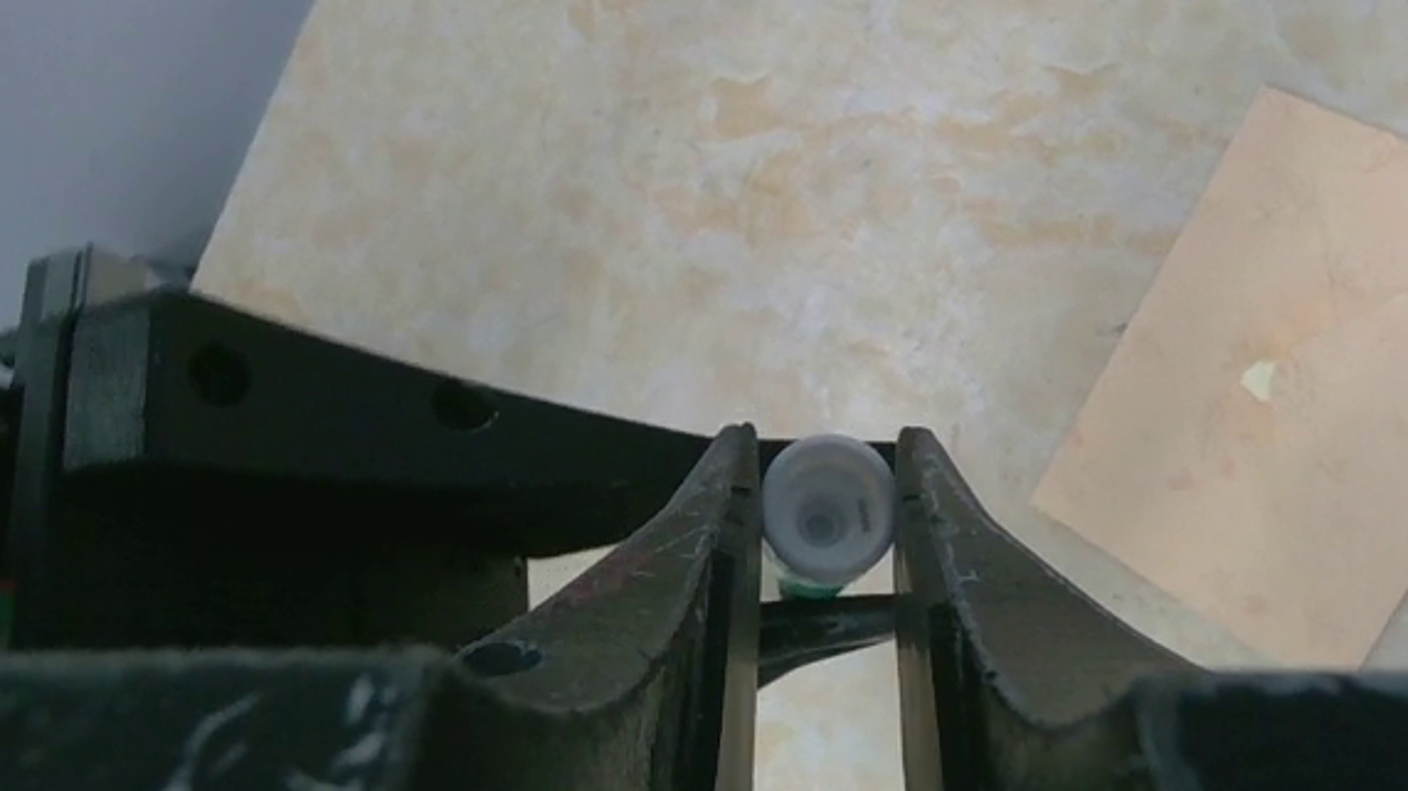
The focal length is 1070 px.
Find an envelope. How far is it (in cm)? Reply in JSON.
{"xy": [1374, 279], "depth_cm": 32.9}
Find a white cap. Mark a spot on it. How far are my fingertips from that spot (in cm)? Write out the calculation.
Where the fingertips would meet: at (835, 448), depth ≈ 14.9 cm
White cap: at (829, 496), depth ≈ 12.6 cm
Forward = object depth − fingertip depth = 12.6 − 14.9 = -2.3 cm
Right of the fingertips ≈ 0.0 cm
Down from the fingertips ≈ 0.3 cm
Distance = √(forward² + right² + down²) = √((-2.3)² + 0.0² + 0.3²) = 2.3 cm
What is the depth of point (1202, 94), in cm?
36.5
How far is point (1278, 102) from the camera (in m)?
0.351
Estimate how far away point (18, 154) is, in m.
0.591
